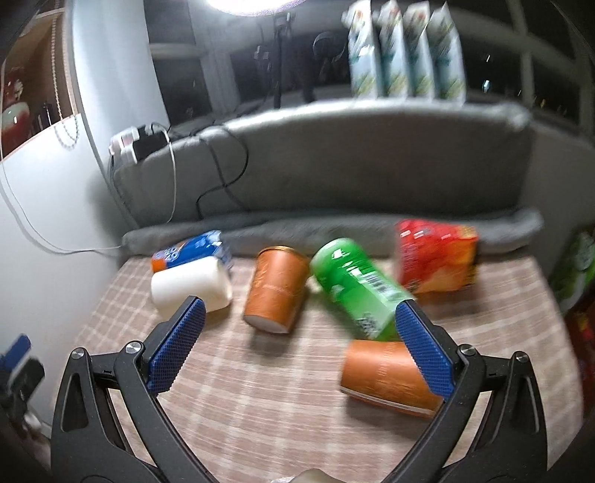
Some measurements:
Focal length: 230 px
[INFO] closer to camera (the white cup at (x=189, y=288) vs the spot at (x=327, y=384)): the spot at (x=327, y=384)
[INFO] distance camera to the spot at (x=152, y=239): 16.1 inches
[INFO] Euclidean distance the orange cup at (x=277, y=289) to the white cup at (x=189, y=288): 4.4 inches
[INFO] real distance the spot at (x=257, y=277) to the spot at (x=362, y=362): 5.7 inches
